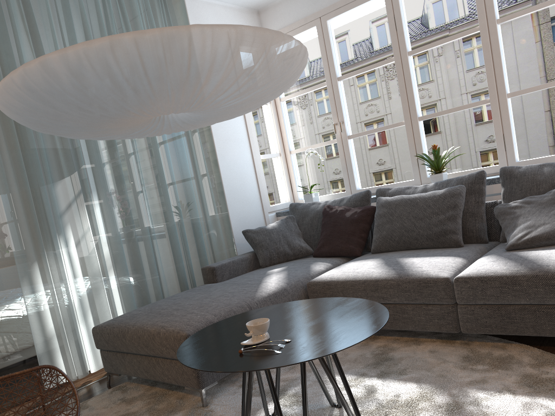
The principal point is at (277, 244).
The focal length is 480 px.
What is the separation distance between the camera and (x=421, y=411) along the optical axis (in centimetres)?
197

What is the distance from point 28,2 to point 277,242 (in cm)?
236

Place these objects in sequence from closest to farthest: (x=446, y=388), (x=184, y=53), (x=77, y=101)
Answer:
(x=184, y=53) → (x=77, y=101) → (x=446, y=388)

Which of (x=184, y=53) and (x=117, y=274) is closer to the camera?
(x=184, y=53)

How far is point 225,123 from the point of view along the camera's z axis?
4.30 metres

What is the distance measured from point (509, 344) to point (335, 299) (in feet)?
3.28

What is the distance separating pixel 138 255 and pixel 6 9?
1759 mm

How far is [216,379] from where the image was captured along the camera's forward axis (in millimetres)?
2509

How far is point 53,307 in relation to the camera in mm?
3037

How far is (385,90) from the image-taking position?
60810 mm

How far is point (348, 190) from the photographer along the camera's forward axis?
452 cm

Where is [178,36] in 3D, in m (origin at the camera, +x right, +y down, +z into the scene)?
(-0.35, -0.73, 1.69)

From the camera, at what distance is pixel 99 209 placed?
332 centimetres

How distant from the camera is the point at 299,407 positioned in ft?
7.30

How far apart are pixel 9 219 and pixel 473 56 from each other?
5977 cm

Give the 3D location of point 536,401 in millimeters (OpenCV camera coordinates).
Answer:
(1014, 614, 1873)

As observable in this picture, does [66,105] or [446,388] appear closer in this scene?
[66,105]

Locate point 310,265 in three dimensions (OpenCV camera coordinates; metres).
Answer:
(0.24, 0.16, 3.48)

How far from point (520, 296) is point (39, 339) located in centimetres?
273

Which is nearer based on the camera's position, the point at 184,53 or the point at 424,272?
the point at 184,53

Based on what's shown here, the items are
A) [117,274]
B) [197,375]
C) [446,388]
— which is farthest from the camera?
[117,274]

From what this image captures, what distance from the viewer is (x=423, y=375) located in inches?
90.8

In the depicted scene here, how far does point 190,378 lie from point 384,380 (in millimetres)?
972
